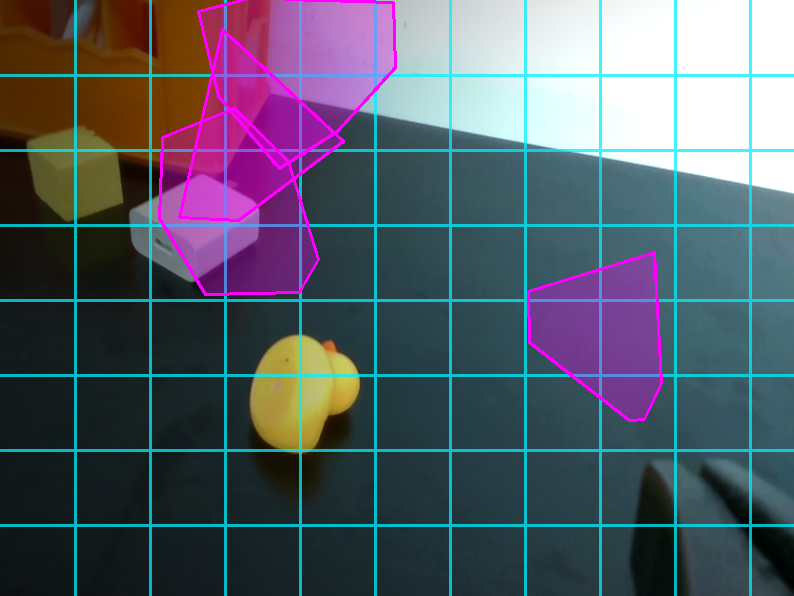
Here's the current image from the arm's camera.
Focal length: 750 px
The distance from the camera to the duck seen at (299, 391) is 0.327m.
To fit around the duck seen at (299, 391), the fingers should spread 0.054m.
